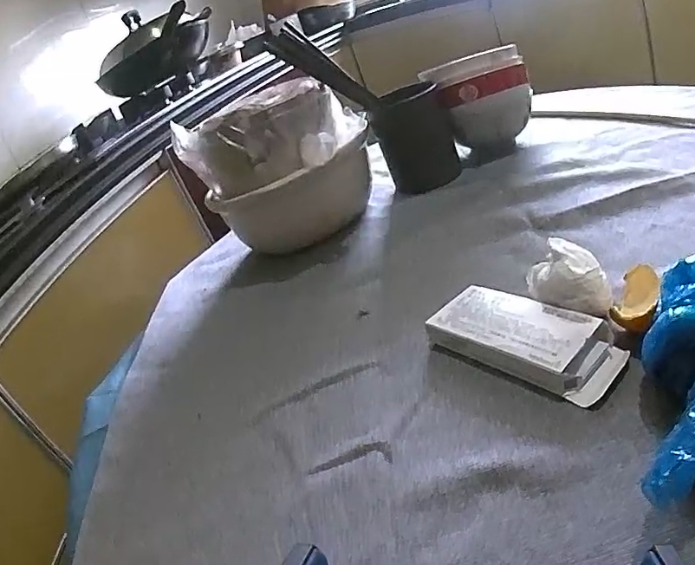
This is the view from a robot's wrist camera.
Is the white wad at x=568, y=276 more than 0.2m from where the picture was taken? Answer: yep
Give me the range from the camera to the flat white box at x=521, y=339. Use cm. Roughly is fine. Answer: 28cm
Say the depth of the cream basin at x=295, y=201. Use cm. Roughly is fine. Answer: 49cm
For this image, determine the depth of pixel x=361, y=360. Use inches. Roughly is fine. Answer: 14in
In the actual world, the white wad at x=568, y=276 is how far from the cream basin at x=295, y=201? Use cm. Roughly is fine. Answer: 28cm
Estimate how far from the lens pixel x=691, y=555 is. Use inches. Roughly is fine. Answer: 6in
